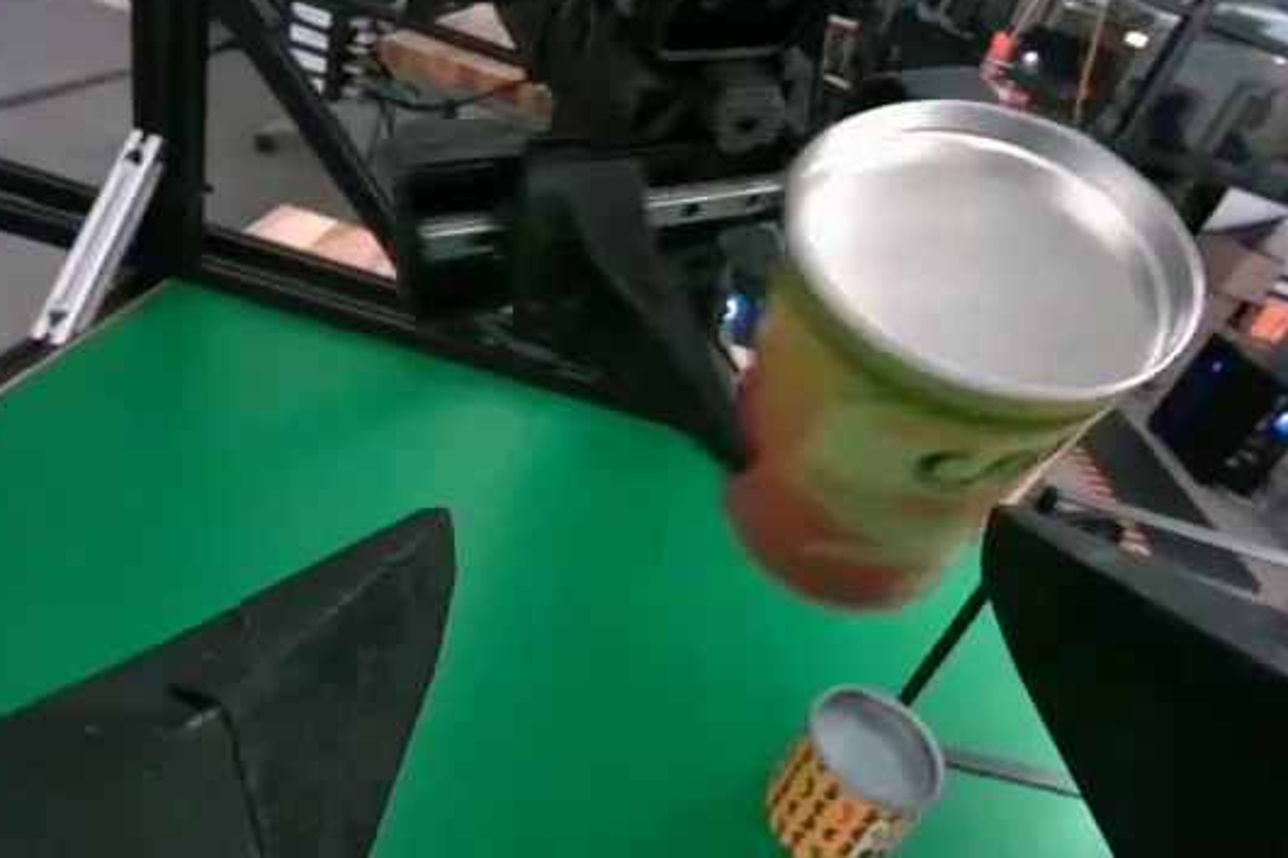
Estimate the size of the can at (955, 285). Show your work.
True size ≈ 10.4 cm
Edge pixels: (729, 501), (1100, 148)
Size in the image = sqrt((1100 - 729)^2 + (501 - 148)^2) = 512 px
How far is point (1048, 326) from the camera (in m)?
0.125
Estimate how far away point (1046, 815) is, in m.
0.422
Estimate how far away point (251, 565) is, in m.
0.395
